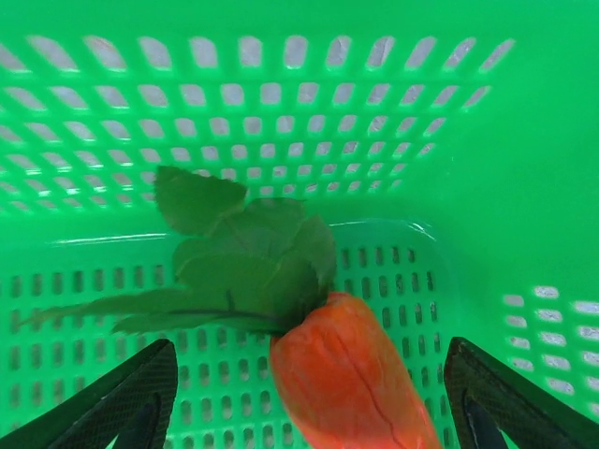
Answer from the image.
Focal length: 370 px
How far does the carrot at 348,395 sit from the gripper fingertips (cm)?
1.3

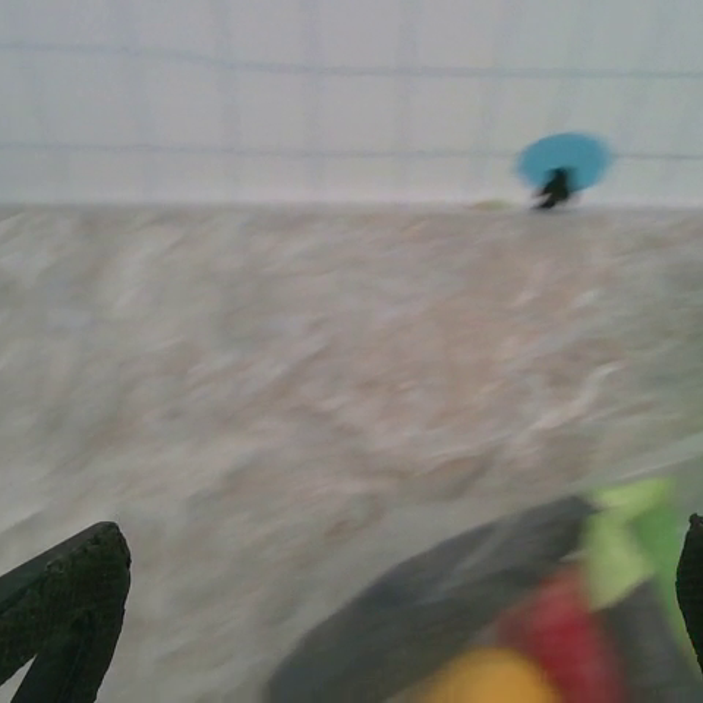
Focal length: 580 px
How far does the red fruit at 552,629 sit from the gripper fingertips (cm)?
13.3

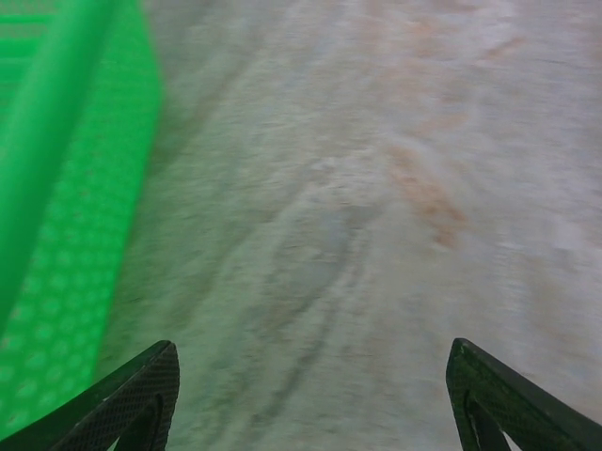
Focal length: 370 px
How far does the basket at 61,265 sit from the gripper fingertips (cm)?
8.4

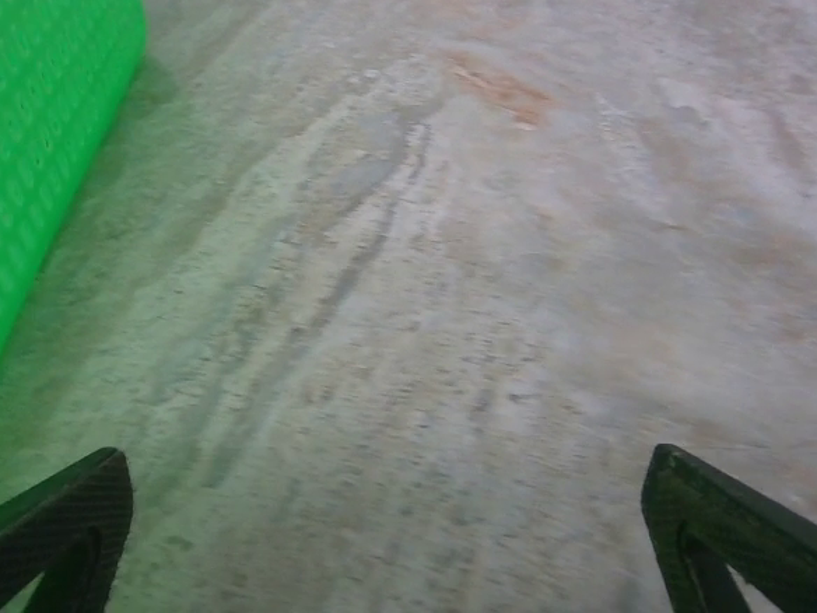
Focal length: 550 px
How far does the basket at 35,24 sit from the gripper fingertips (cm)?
15.2

